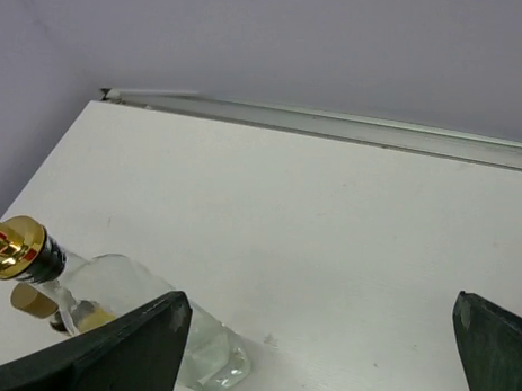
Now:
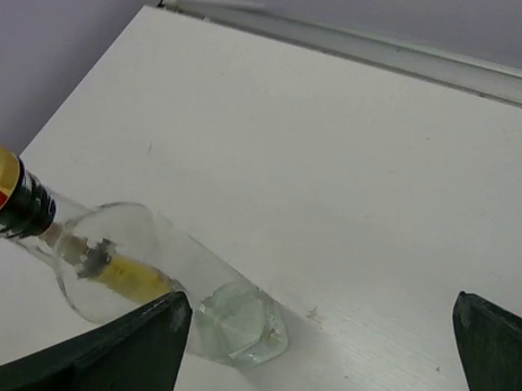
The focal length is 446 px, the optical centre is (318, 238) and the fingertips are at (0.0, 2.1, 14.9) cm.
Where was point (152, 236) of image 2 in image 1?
[136, 279]
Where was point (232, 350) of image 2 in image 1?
[202, 377]
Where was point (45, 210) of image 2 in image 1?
[60, 260]
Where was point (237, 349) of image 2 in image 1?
[206, 375]
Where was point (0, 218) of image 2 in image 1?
[31, 267]
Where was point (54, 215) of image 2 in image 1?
[65, 265]
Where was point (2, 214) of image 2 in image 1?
[33, 265]
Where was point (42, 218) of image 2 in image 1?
[58, 266]
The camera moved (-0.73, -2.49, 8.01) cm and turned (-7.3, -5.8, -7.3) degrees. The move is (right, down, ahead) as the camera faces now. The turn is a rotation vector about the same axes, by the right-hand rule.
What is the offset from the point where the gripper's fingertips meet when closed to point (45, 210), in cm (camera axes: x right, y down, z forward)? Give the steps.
Same point in image 1: (60, 260)
Lens distortion: small
With the camera's turn undone = (60, 260) rotated by (7.3, 5.8, 7.3) degrees = (119, 175)
Shift in x = 119 - 45 = 74 px
Pixels from centre = 119 - 318 = -199 px
Depth = (focal length · move right - pixels from centre · move ahead) / shift = (446 · (-0.73) - (-199) · 8.01) / 74 = (-325.58 - (-1593.99)) / 74 = 1268.41 / 74 = 17.1 cm
Right of the camera = (x - centre x) · depth / focal length = (45 - 318) · 17.1 / 446 = -10.5 cm
Down from the camera = (y - centre y) · depth / focal length = (210 - 238) · 17.1 / 446 = -1.1 cm
From the fingertips = (right, down, depth) - fingertips = (-10.5, -1.1, 17.1) - (0.0, 2.1, 14.9) = (-10.5, -3.2, 2.2) cm
Between the fingers? no
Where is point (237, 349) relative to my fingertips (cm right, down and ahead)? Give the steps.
Same point in image 1: (206, 375)
Lens distortion: small
With the camera's turn undone = (206, 375) rotated by (7.3, 5.8, 7.3) degrees = (243, 301)
Shift in y = 301 - 349 = -48 px
Pixels from centre = 301 - 238 = 63 px
Depth = (focal length · move down - pixels from centre · move ahead) / shift = (446 · (-2.49) - 63 · 8.01) / (-48) = (-1110.54 - 504.63) / (-48) = -1615.17 / (-48) = 33.6 cm
Right of the camera = (x - centre x) · depth / focal length = (237 - 318) · 33.6 / 446 = -6.1 cm
Down from the camera = (y - centre y) · depth / focal length = (349 - 238) · 33.6 / 446 = 8.4 cm
From the fingertips = (right, down, depth) - fingertips = (-6.1, 8.4, 33.6) - (0.0, 2.1, 14.9) = (-6.1, 6.3, 18.7) cm
Between the fingers? no
